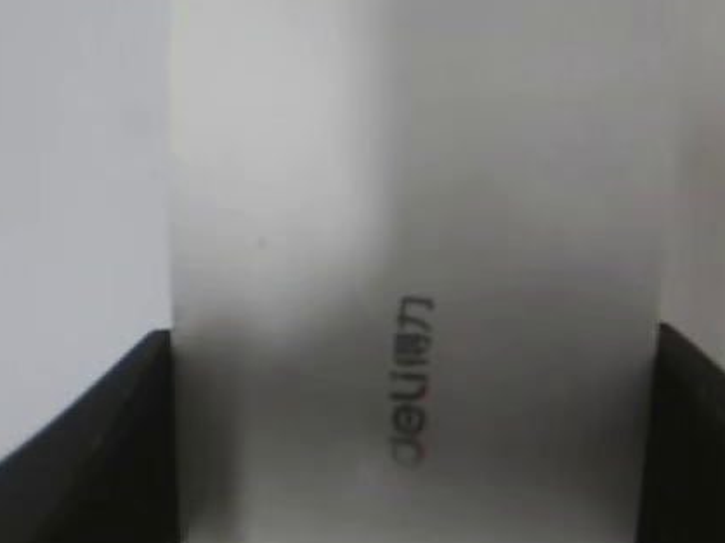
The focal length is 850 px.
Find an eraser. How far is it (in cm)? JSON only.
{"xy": [411, 132], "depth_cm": 10.1}
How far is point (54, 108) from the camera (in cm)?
21.6
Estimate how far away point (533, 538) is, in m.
0.109
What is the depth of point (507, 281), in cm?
10.3
